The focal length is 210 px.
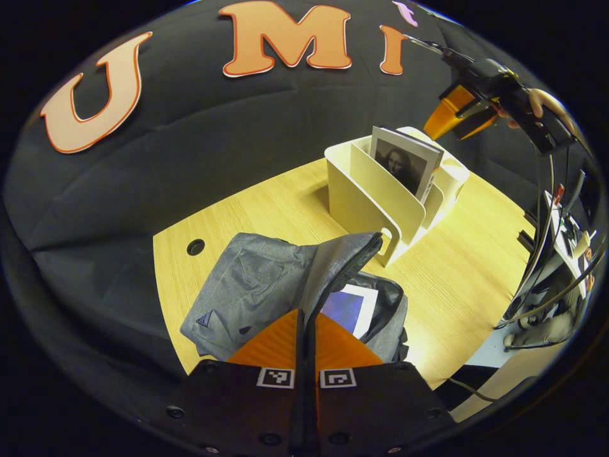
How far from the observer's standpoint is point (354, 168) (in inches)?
18.17

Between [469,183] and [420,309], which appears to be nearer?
[420,309]

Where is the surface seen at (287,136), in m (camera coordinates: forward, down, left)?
(0.525, -0.301, 0.047)

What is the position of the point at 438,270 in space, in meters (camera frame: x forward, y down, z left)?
(0.385, 0.107, -0.310)

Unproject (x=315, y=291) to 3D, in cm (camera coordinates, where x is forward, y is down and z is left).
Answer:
(13.8, 5.1, -0.8)

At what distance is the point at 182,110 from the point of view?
30.3cm

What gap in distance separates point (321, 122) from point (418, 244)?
47.8 centimetres

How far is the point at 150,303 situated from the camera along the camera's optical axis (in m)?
0.46

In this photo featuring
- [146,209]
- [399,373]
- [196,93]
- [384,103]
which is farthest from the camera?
[384,103]

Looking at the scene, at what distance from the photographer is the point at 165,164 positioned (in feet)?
1.25

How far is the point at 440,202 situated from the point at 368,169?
0.19m

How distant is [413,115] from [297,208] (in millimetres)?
758

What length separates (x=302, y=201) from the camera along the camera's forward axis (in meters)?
0.56

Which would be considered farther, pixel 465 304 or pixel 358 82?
pixel 358 82

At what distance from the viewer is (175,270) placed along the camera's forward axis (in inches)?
17.23

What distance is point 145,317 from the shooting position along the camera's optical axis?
1.413 feet

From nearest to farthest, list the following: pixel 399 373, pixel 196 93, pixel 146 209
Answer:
pixel 399 373, pixel 196 93, pixel 146 209

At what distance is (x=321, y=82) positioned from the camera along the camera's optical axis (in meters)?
0.42

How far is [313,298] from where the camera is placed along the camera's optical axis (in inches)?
5.31

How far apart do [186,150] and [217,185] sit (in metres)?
0.16

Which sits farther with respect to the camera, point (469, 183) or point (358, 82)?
point (469, 183)

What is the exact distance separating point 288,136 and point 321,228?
31.4 cm

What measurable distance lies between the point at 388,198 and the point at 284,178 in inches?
14.02
